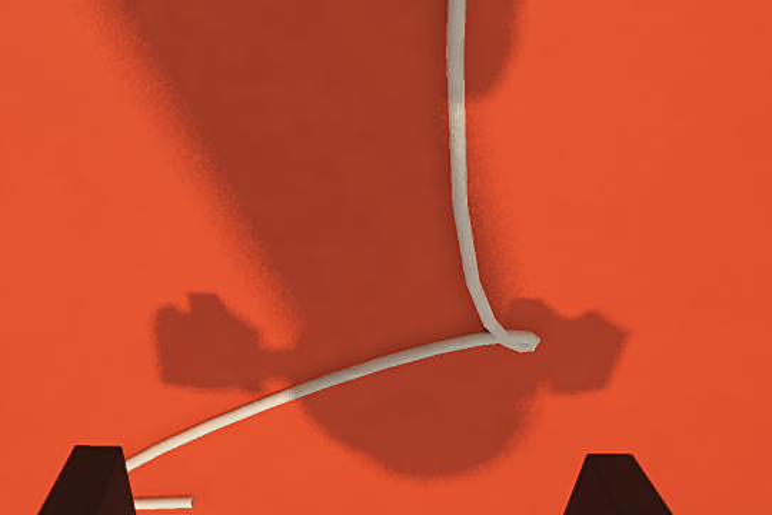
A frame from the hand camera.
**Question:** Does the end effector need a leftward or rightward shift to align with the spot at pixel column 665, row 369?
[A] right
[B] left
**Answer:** A

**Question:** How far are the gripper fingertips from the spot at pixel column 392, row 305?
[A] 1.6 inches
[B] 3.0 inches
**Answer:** B

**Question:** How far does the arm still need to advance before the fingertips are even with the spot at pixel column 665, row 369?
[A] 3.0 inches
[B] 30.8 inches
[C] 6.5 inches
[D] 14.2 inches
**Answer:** A

